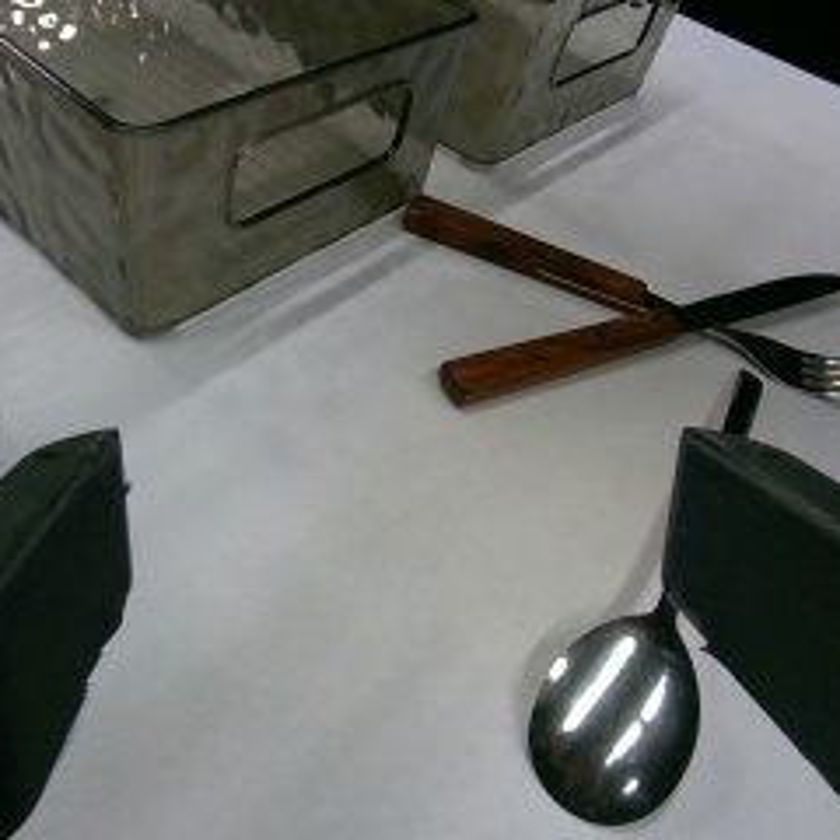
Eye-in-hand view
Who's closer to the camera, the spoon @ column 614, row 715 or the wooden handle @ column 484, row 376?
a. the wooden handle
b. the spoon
b.
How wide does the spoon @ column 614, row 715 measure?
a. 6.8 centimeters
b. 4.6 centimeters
b.
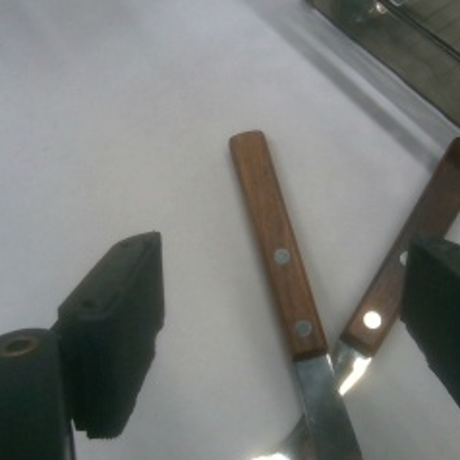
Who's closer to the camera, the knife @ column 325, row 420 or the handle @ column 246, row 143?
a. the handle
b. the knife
b.
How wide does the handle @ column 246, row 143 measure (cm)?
1.3 centimeters
